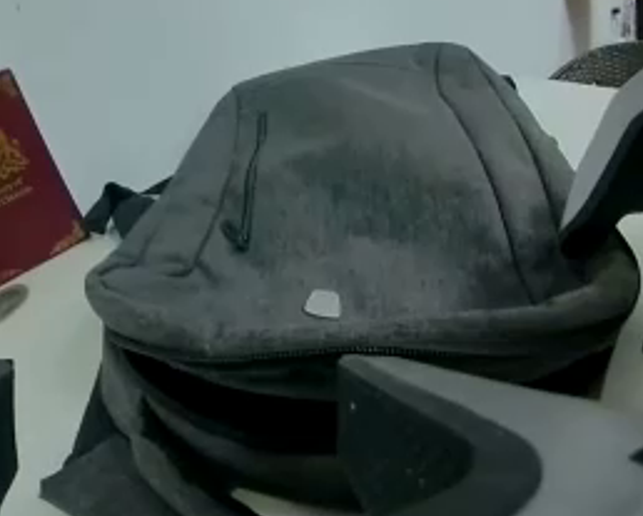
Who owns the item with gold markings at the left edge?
The photo doesn't show who owns it, so I can't tell.
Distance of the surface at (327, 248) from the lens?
10.4 in
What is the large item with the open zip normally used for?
It is normally used for carrying belongings, usually on the back.
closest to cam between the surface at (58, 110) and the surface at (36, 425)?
the surface at (36, 425)
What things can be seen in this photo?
There is a grey backpack, part of a dark red booklet with gold markings, a white table, a pale wall and the gripper's grey and black fingers.
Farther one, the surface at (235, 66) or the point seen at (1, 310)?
the surface at (235, 66)
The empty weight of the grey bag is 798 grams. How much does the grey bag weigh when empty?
798 grams
